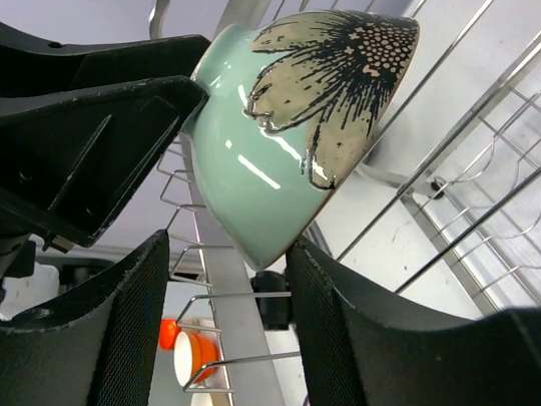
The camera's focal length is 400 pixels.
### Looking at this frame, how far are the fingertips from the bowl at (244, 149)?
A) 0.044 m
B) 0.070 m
A

